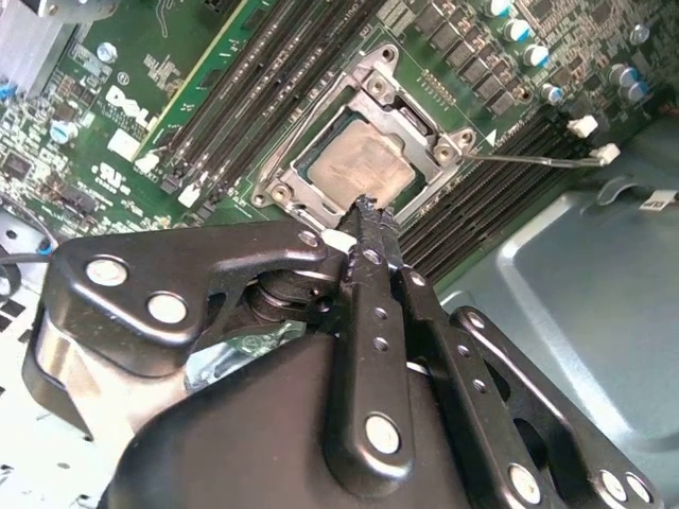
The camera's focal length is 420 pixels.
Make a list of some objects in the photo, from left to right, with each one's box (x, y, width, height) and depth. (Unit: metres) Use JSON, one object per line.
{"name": "green motherboard", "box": [0, 0, 679, 238], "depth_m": 0.198}
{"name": "silver metal heatsink", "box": [0, 0, 75, 99], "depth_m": 0.171}
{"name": "capacitor", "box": [49, 121, 30, 24], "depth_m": 0.193}
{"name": "capacitor", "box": [97, 42, 21, 23], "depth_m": 0.182}
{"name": "black RAM slot", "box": [168, 0, 138, 154], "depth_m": 0.177}
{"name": "black RAM slot", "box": [206, 0, 176, 209], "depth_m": 0.183}
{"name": "black RAM slot", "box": [401, 110, 189, 171], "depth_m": 0.229}
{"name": "capacitor", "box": [504, 19, 26, 23], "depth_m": 0.176}
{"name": "capacitor", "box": [523, 45, 27, 22], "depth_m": 0.182}
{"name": "capacitor", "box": [541, 84, 23, 22], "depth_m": 0.190}
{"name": "capacitor", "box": [609, 64, 31, 24], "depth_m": 0.188}
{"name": "capacitor", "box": [621, 82, 28, 22], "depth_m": 0.190}
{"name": "capacitor", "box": [629, 23, 21, 23], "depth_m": 0.184}

